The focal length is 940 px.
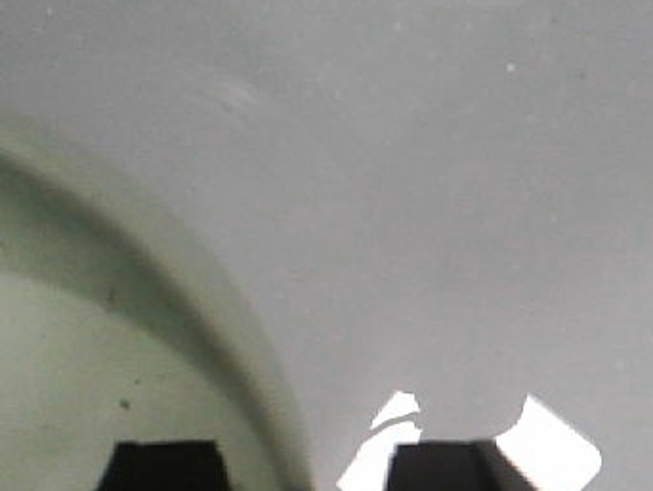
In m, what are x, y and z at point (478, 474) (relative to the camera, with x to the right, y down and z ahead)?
(0.017, 0.025, 0.104)

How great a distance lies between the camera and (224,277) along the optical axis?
6.71 inches

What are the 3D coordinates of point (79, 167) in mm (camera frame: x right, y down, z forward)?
(-43, -14, 162)

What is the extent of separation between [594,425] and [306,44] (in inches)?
3.33

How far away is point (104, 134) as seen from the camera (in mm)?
168

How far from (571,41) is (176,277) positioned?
0.077 meters

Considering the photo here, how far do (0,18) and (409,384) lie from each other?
99mm

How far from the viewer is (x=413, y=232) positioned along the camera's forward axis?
0.548 ft

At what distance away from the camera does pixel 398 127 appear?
16.4 centimetres

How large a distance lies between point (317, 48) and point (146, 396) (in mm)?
67

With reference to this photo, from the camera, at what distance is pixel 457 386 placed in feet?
0.564

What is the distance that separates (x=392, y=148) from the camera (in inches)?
6.47

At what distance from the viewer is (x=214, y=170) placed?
168 millimetres

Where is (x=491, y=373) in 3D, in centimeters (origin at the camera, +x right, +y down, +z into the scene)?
(3.0, 2.3, 17.1)

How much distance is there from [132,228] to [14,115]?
32 millimetres

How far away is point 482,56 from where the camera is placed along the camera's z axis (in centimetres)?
16.0

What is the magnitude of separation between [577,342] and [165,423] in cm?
7.4

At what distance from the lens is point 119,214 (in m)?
0.160
